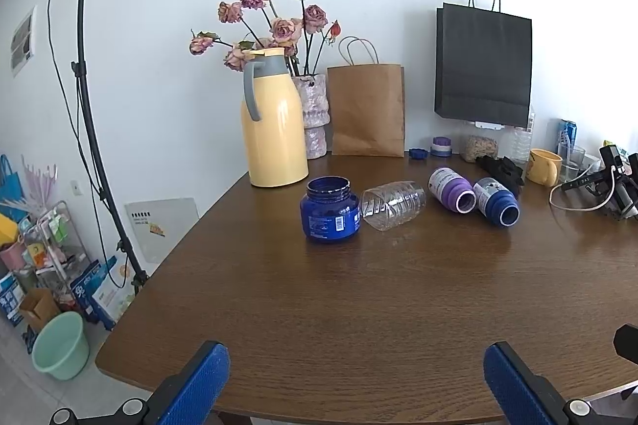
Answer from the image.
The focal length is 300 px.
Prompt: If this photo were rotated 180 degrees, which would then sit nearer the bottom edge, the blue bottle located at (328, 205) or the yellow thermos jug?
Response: the yellow thermos jug

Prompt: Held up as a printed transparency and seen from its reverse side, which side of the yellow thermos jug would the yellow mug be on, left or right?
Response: left

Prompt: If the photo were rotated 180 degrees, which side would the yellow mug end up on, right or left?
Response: left

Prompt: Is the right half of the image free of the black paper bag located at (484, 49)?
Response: no

